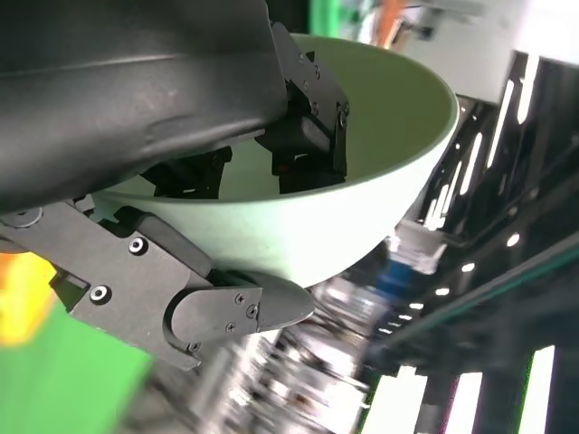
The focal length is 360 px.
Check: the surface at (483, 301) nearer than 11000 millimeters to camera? Yes
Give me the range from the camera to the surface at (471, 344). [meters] 5.128 meters
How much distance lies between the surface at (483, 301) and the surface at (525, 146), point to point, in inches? 90.6 inches
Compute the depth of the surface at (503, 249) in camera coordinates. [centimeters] 507.6 centimeters
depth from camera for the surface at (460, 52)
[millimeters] 1168 millimeters
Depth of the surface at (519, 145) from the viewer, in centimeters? 505.4 centimeters
